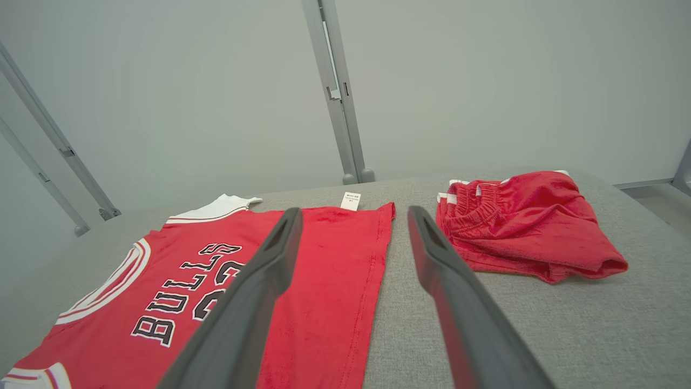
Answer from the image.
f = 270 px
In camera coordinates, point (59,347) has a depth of 29.2 centimetres.
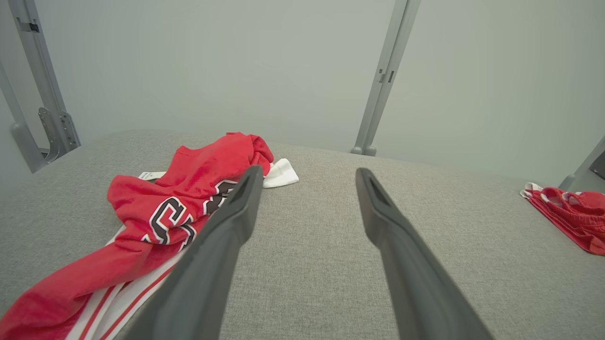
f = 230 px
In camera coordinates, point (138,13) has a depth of 57.8 centimetres.
